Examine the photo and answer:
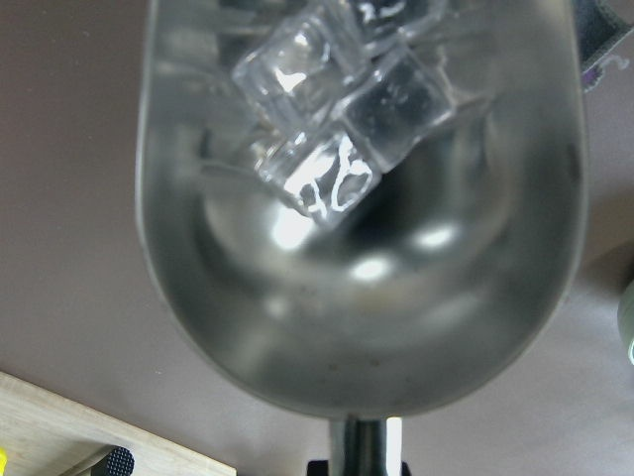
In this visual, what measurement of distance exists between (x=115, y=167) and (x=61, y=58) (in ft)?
0.227

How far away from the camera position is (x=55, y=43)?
24.2 cm

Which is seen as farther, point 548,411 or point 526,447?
point 526,447

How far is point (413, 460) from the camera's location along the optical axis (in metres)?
0.601

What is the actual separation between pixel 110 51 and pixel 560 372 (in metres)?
0.515

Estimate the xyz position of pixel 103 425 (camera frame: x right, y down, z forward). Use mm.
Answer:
(-216, 190, 459)

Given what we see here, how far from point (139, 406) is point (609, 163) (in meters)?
0.469

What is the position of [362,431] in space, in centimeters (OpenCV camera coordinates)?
(1.2, 5.2, 12.3)

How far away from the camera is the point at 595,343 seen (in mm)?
470

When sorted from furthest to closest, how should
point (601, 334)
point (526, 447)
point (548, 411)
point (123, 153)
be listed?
point (526, 447) → point (548, 411) → point (601, 334) → point (123, 153)

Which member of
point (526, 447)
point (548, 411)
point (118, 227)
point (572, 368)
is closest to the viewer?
point (118, 227)

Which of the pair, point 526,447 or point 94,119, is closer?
point 94,119

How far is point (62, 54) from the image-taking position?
24.6 centimetres

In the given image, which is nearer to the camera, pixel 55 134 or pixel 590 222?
pixel 55 134

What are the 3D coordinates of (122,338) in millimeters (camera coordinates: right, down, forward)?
(-169, 88, 396)

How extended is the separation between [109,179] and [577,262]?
13.86 inches

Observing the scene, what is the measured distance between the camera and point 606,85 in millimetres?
285

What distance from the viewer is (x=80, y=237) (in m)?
0.324

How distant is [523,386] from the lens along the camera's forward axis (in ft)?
1.670

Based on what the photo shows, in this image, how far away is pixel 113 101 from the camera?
0.867 ft

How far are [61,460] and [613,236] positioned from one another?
578 mm

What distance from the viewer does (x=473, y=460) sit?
618 millimetres

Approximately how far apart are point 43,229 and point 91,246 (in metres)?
0.033
